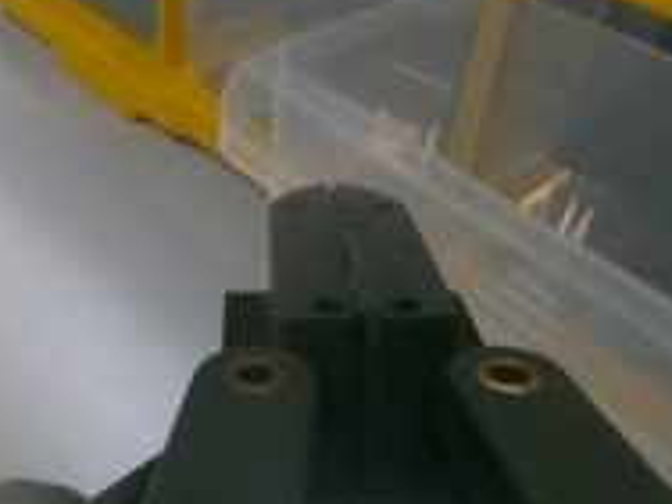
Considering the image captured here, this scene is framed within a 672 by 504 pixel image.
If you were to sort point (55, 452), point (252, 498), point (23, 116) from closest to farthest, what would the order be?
point (252, 498) → point (55, 452) → point (23, 116)

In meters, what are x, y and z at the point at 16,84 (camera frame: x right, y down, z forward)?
(-0.128, -0.067, 0.298)

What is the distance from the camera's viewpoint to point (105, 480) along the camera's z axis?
0.179m

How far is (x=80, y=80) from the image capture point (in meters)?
0.303

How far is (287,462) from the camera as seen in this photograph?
0.200ft

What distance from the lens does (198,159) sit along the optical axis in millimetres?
272

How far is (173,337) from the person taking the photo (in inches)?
8.35

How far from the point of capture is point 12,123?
278 millimetres

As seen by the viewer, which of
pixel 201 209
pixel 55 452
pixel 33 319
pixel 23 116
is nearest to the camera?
pixel 55 452

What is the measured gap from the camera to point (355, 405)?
0.261 feet

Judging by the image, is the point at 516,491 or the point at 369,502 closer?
the point at 516,491

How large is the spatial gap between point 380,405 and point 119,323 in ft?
0.491

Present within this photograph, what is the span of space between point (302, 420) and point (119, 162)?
0.717 feet

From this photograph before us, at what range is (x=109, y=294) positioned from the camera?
0.723 feet

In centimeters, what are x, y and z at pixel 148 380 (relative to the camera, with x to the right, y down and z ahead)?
(-4.9, 3.3, 20.1)

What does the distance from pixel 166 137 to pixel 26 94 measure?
2.49 inches

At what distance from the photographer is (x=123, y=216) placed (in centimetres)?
24.6

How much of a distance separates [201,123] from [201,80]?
0.060ft

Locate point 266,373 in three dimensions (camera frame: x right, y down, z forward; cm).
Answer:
(-0.7, 1.1, 7.3)

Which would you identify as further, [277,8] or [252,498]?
[277,8]

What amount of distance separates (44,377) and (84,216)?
2.53 inches

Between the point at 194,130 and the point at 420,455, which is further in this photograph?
the point at 194,130
